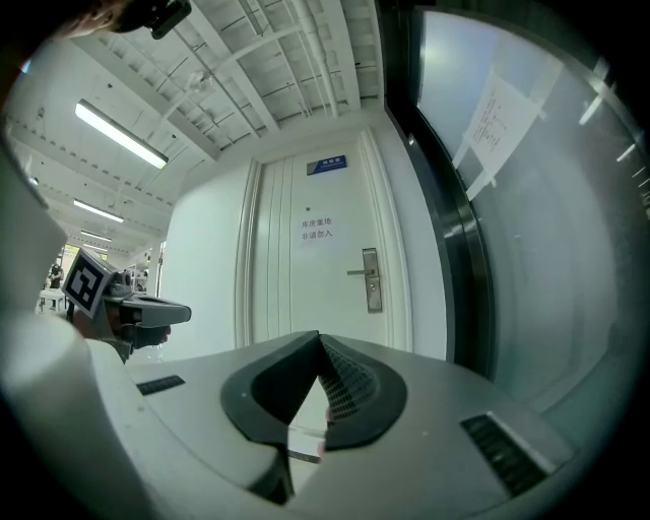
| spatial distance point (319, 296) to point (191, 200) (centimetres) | 176.8 |
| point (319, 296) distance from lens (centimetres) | 82.3 |
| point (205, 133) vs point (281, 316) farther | point (205, 133) |
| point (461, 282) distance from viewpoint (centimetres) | 56.7 |
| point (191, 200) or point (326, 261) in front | point (326, 261) |
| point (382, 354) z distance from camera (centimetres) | 7.4 |
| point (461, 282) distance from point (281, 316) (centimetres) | 96.0 |
